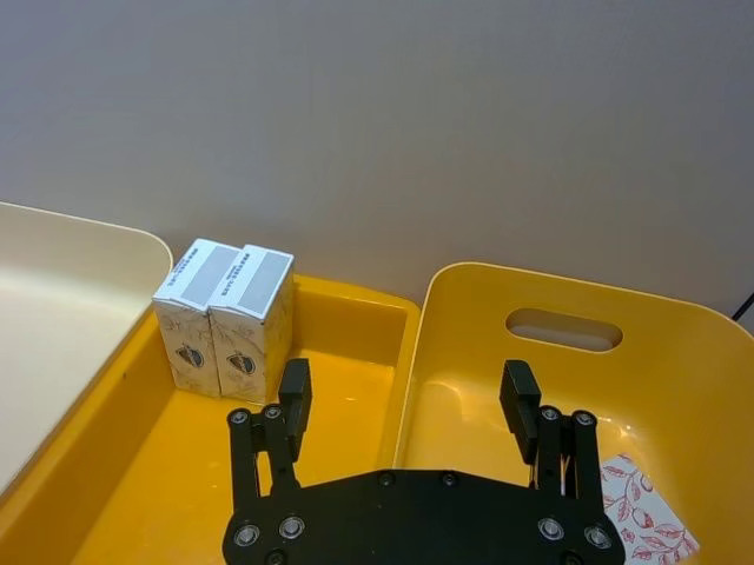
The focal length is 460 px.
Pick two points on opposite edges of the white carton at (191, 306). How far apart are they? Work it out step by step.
Physical size ≈ 11.0 cm
Endpoints: (180, 387), (201, 239)
Size in the image = √((201 - 180)² + (387 - 239)²) = 149 px
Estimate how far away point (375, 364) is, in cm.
37.7
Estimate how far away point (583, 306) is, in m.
0.309
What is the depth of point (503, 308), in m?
0.321
